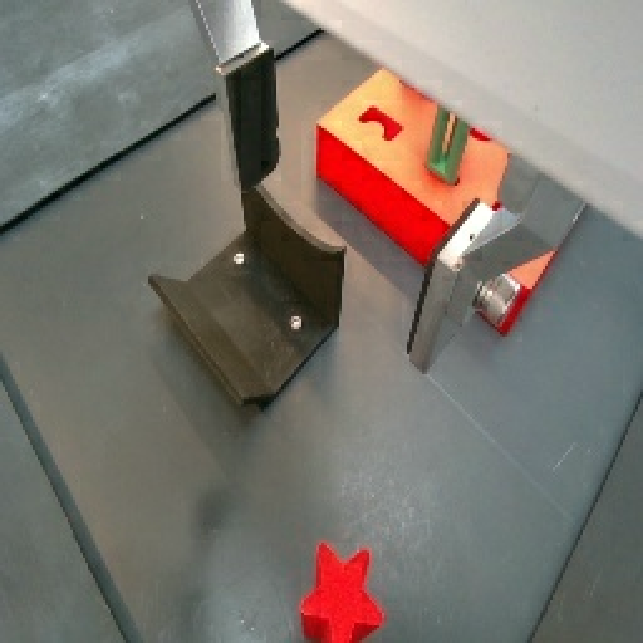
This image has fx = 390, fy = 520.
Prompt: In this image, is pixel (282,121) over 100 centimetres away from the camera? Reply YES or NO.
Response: NO.

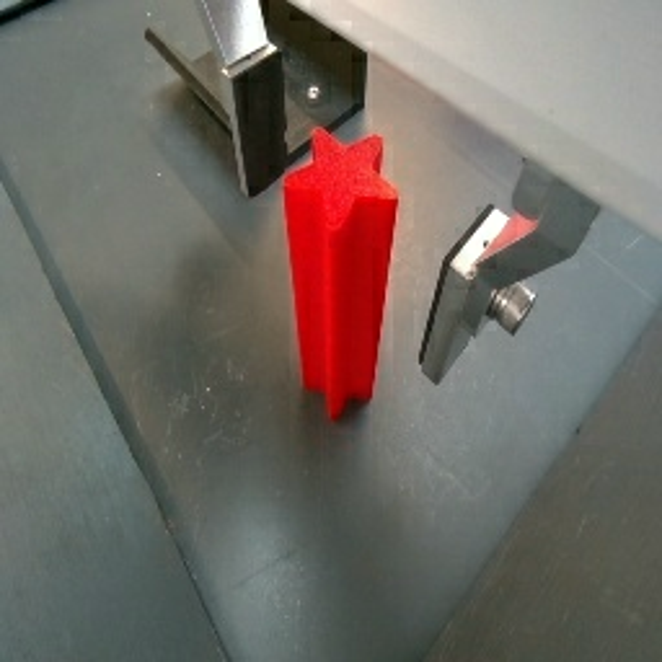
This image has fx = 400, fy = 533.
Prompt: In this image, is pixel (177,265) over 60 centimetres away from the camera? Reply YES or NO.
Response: NO.

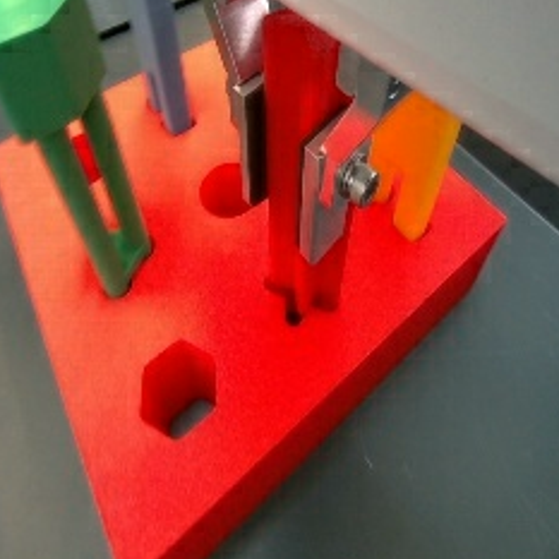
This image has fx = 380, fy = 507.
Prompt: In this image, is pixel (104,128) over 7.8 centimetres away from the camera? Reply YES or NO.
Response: YES.

